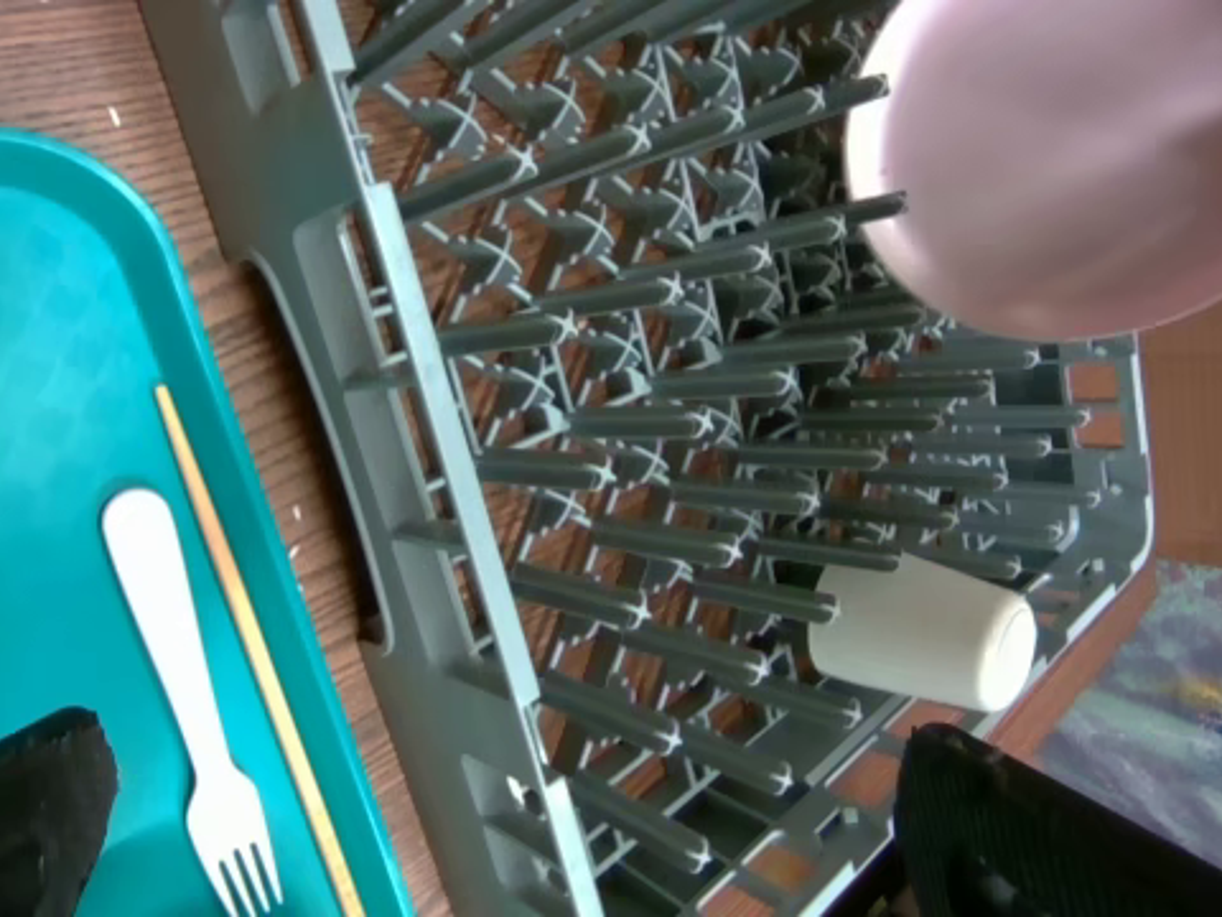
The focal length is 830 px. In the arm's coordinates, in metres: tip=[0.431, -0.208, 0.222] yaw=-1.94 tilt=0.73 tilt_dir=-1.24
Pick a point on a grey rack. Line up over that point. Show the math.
Grey rack: pixel (675, 419)
Where the gripper would land: (132, 549)
Offset right in the picture ≈ 0.178 m
Offset up in the picture ≈ 0.046 m
Picture right, in the arm's axes = (cos(yaw), sin(yaw)) = (cos(-1.94), sin(-1.94)) = (-0.361, -0.933)
Picture up, in the arm's axes = (-sin(yaw), cos(yaw)) = (0.933, -0.361)
Move = offset right * picture right + offset up * picture up = 0.178 * (-0.361, -0.933) + 0.046 * (0.933, -0.361) = (-0.021, -0.183) m
New position = tip + move = (0.431, -0.208) + (-0.021, -0.183) = (0.410, -0.391) m
Length of the move = sqrt((-0.021)^2 + (-0.183)^2) = 0.184 m
Lined up before the move (within 0.02 m)? 0.184 >= 0.02, so no
